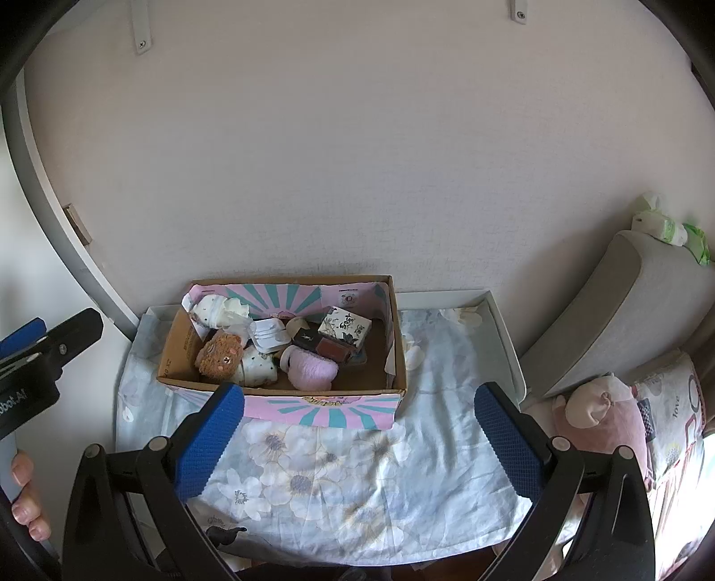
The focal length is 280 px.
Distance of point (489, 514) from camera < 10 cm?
no
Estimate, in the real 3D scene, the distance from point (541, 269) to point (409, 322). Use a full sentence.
A string stretched from point (541, 269) to point (409, 322) would measure 24.0 cm.
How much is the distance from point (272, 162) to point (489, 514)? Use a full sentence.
The distance of point (272, 162) from point (489, 514) is about 49.6 cm.
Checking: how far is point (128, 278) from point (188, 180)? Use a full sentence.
A straight line from point (128, 278) to point (188, 180) would be 26.7 cm long.
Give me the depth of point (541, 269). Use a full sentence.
The depth of point (541, 269) is 37.2 cm.
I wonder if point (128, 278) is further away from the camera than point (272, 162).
yes
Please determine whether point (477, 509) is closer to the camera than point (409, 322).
yes
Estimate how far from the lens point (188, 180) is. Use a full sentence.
From the lens, point (188, 180) is about 26.4 cm away.
